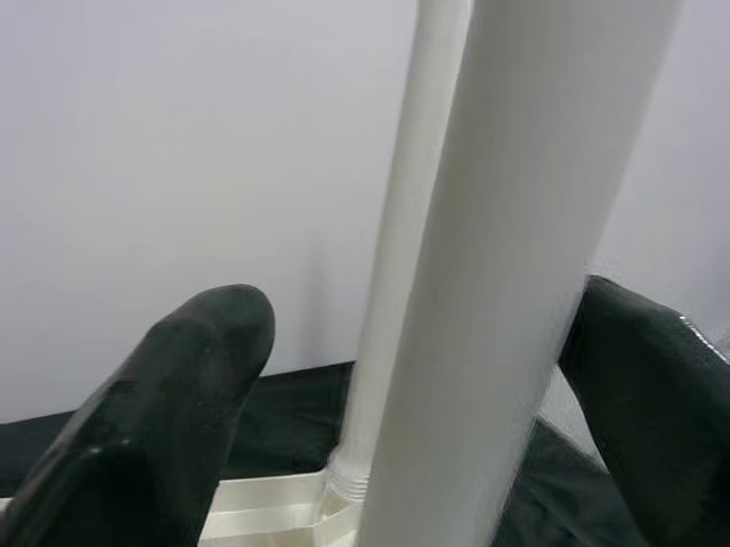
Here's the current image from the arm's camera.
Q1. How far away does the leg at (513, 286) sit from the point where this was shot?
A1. Its depth is about 3 in.

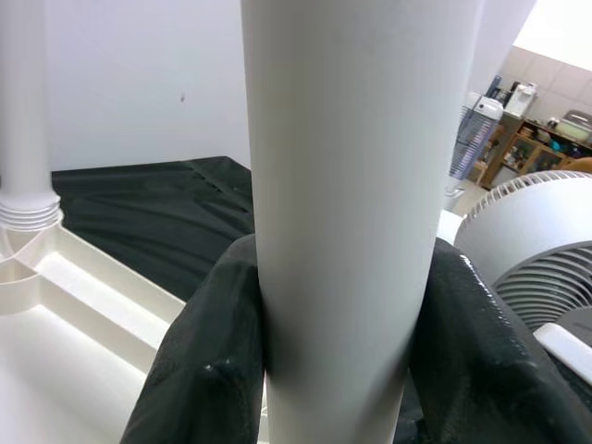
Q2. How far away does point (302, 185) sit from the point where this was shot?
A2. Its depth is about 2 in.

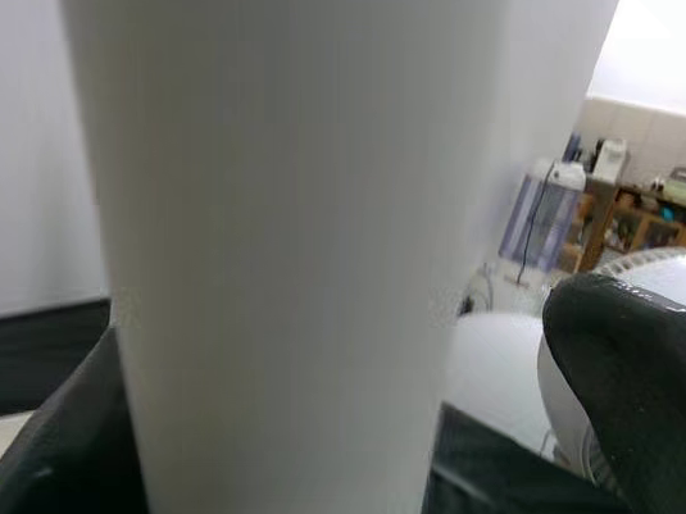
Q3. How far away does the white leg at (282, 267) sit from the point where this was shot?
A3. Its depth is about 2 in.

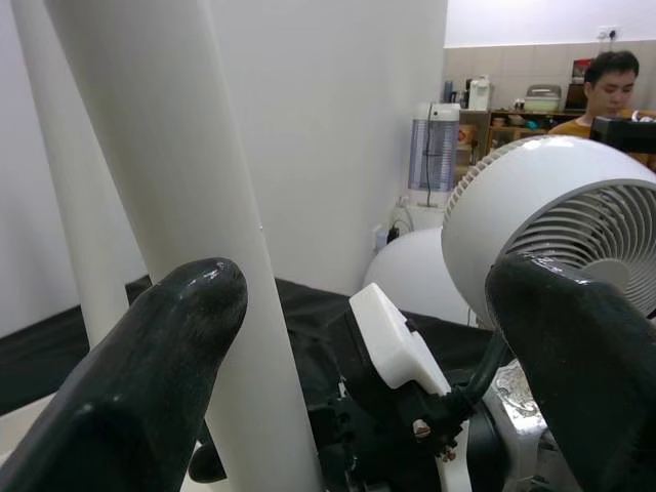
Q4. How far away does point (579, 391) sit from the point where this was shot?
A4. Its depth is about 3 in.

